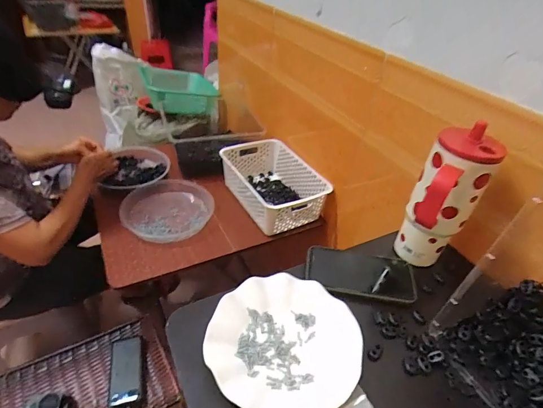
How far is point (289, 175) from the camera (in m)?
0.906
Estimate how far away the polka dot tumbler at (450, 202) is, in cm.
49.1
